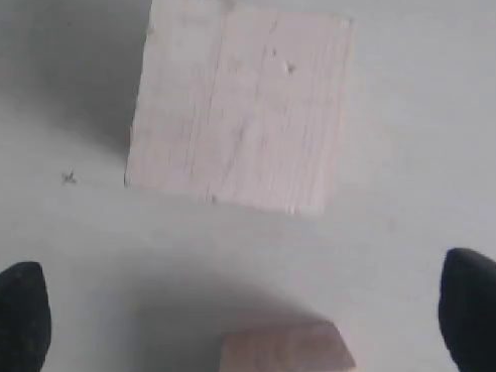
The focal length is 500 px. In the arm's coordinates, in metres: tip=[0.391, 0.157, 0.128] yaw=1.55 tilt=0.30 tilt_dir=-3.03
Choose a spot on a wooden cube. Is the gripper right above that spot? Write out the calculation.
Wooden cube: at (238, 118)
Spot straight below the gripper: (244, 201)
Gap right in the picture ≈ -0.003 m
Gap up in the picture ≈ 0.043 m
Picture right, in the arm's axes = (cos(yaw), sin(yaw)) = (cos(1.55), sin(1.55)) = (0.021, 1.000)
Picture up, in the arm's axes = (-sin(yaw), cos(yaw)) = (-1.000, 0.021)
Move = gap right · picture right + gap up · picture up = -0.003 · (0.021, 1.000) + 0.043 · (-1.000, 0.021) = (-0.043, -0.002) m
New position = tip + move = (0.391, 0.157) + (-0.043, -0.002) = (0.348, 0.155) m
Length of the move = √((-0.043)² + (-0.002)²) = 0.043 m
Lined up (within 0.02 m)? 0.043 ≥ 0.02, so no
